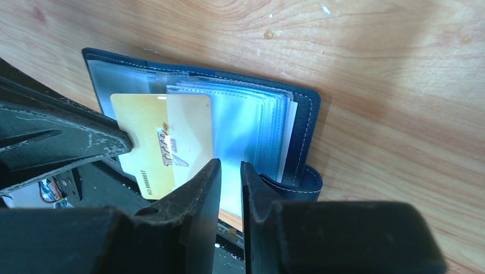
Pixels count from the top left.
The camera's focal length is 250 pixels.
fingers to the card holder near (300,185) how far 43mm away.
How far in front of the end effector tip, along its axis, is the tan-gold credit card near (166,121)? 16mm along the approach axis.
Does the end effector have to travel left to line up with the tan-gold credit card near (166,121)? Yes
